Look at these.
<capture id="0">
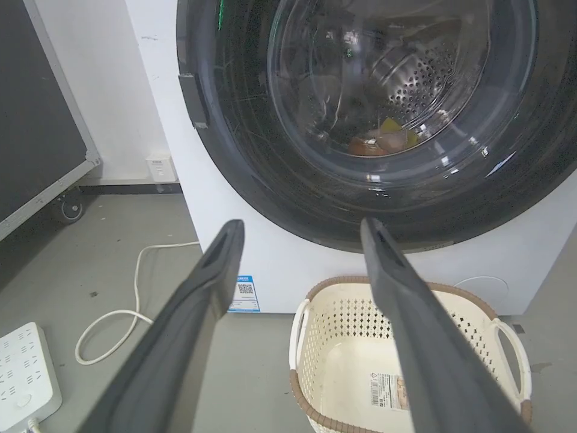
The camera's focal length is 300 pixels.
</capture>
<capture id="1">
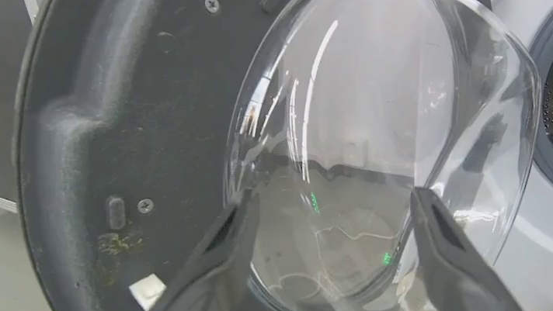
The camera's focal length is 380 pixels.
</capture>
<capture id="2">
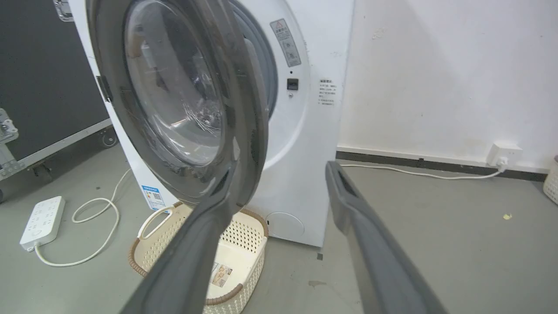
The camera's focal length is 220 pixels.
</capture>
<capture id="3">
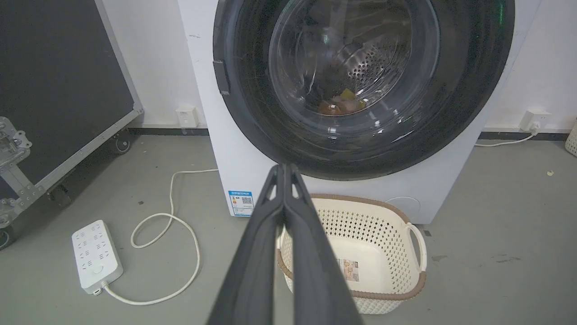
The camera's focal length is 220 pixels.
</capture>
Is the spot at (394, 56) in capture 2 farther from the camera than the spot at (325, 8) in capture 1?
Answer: Yep
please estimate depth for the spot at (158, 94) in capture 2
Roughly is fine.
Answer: 20 inches
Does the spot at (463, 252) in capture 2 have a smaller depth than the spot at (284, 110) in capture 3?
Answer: Nope
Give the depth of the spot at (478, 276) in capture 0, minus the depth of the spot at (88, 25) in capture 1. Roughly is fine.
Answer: 12 inches
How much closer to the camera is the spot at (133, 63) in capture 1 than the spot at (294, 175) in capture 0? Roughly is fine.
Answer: 9 inches
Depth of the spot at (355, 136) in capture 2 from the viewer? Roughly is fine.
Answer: 39 inches
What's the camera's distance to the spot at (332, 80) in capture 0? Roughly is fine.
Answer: 15 inches
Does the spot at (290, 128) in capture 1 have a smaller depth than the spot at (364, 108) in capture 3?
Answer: Yep
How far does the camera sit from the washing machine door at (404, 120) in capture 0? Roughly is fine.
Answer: 16 inches
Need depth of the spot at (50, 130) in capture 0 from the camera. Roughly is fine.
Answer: 36 inches
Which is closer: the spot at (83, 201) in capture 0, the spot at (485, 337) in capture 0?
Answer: The spot at (485, 337) in capture 0
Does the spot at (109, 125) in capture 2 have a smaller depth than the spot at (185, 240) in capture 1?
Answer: Nope
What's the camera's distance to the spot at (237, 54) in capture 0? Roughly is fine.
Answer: 13 inches
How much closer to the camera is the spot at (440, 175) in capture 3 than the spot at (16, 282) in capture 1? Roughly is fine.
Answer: 22 inches
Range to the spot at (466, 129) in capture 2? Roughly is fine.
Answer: 33 inches
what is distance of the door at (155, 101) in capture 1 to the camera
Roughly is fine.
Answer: 8 inches
